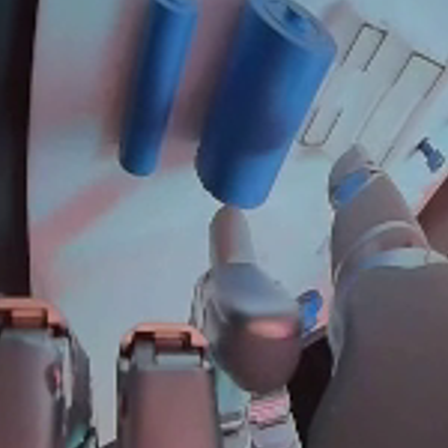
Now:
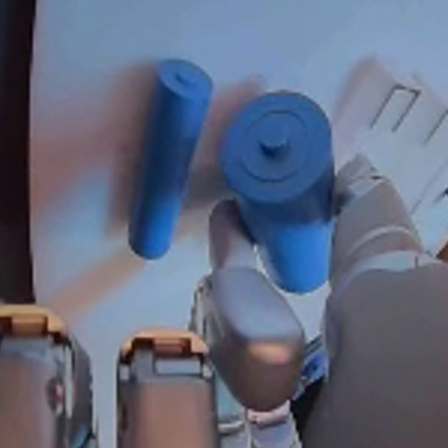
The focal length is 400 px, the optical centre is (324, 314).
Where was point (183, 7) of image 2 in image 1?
out of view
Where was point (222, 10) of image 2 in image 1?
out of view
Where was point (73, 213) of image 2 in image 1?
[68, 135]
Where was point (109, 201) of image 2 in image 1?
[102, 119]
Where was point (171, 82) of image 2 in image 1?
out of view
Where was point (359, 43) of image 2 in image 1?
out of view
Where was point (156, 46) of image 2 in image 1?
out of view
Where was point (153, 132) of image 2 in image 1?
[148, 48]
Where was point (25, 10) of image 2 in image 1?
out of view
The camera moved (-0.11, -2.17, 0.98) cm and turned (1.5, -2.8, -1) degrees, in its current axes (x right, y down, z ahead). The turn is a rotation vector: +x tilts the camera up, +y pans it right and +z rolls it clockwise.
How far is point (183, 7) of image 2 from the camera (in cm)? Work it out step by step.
In image 1: out of view, so can't triangulate
Depth by eye ≈ 8.1 cm
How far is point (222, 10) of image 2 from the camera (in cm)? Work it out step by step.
In image 1: out of view, so can't triangulate
Depth by eye ≈ 8.8 cm
